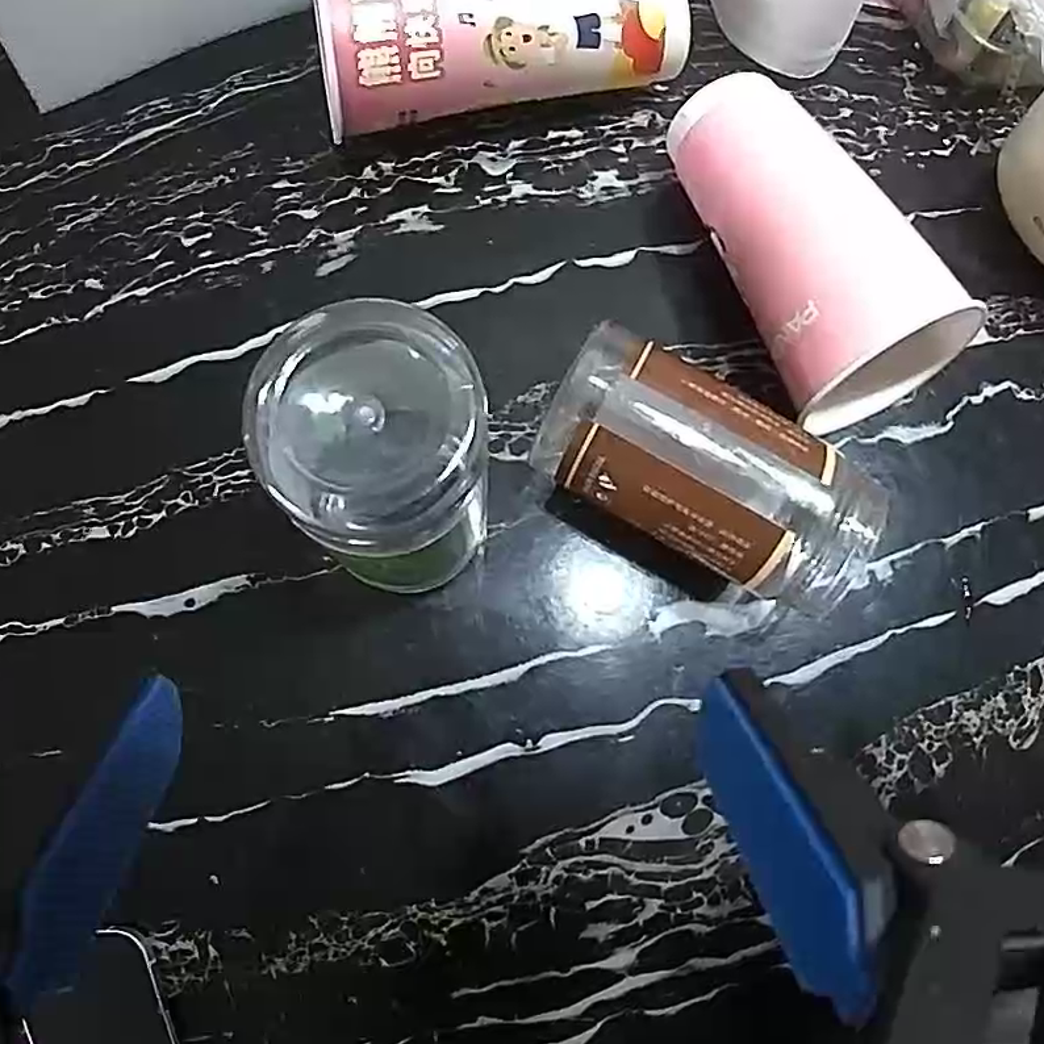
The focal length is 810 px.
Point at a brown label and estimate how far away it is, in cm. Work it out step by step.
Position in the image: (672, 500)
Opposite edges: (568, 447), (779, 567)
Apparent size = sqrt((779 - 568)**2 + (567 - 447)**2) = 243 px
Actual size ~ 8.5 cm
Distance from the camera = focal length * actual size / apparent size = 810 * 8.5 / 243 = 28.3 cm
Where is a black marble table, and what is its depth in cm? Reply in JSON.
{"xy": [221, 789], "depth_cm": 29.5}
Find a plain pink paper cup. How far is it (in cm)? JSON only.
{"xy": [819, 251], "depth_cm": 27.0}
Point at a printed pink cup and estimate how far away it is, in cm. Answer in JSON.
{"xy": [495, 41], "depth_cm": 31.7}
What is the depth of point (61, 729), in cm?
30.4
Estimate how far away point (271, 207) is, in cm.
37.0
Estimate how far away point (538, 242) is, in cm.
35.8
